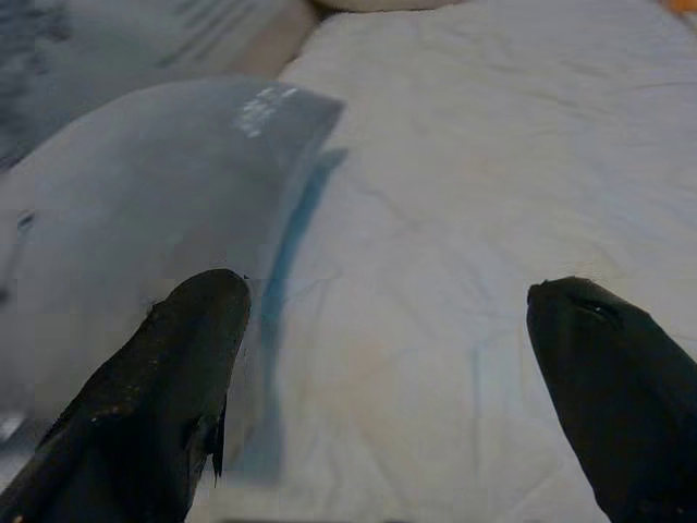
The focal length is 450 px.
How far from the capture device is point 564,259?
40.5 cm

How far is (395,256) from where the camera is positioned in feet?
1.45

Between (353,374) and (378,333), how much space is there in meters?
0.04

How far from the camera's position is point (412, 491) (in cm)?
29.5

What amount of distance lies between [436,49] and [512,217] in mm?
516

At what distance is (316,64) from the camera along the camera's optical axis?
2.852ft

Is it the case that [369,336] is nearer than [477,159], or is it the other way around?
[369,336]

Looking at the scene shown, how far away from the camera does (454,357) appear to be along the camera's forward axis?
35.0 centimetres

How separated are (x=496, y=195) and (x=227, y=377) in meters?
0.45

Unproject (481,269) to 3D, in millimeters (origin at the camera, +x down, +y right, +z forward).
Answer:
(5, 118, 413)

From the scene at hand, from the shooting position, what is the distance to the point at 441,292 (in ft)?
1.31

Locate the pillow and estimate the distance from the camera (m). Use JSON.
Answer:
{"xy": [132, 185], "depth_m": 0.317}

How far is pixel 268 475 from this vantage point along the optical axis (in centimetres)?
31.8

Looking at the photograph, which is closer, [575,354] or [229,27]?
[575,354]

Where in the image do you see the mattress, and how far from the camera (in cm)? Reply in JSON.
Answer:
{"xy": [479, 218], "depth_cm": 46.6}

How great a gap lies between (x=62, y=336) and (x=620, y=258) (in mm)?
429

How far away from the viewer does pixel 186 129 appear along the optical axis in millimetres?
369

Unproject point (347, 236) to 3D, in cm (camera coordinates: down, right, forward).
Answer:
(-2.9, -0.5, 47.4)

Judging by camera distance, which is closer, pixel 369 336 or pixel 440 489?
pixel 440 489
